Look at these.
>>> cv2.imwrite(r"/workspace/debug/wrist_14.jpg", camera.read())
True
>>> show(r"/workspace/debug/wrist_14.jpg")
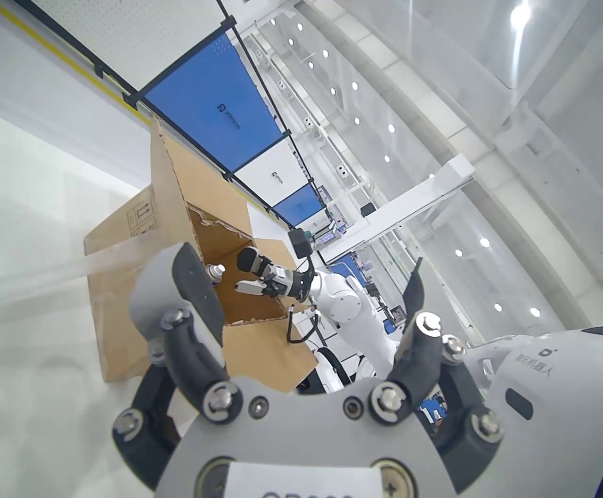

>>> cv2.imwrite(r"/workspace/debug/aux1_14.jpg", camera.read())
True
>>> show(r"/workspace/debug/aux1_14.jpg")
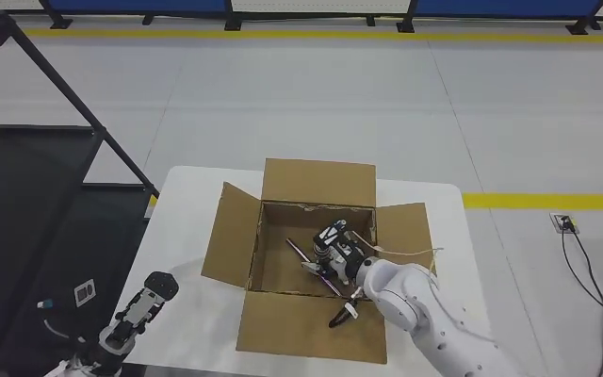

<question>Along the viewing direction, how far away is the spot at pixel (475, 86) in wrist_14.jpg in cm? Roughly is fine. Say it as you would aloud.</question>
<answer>three hundred sixty-two centimetres</answer>
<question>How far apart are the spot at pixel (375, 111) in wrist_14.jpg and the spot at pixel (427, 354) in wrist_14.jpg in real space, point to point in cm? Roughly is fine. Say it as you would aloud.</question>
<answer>six hundred seventy-two centimetres</answer>
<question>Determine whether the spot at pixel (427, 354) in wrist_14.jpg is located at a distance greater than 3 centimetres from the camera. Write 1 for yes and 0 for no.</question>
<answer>1</answer>
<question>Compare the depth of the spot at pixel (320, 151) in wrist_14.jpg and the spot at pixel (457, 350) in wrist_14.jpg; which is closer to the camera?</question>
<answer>the spot at pixel (457, 350) in wrist_14.jpg</answer>
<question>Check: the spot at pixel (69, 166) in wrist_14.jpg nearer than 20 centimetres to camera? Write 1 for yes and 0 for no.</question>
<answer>0</answer>
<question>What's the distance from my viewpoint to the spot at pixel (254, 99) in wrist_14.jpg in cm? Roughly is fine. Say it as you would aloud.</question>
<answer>two hundred thirty-four centimetres</answer>
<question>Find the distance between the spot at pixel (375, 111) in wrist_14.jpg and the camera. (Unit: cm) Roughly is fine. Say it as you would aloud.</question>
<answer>five hundred fifty-five centimetres</answer>
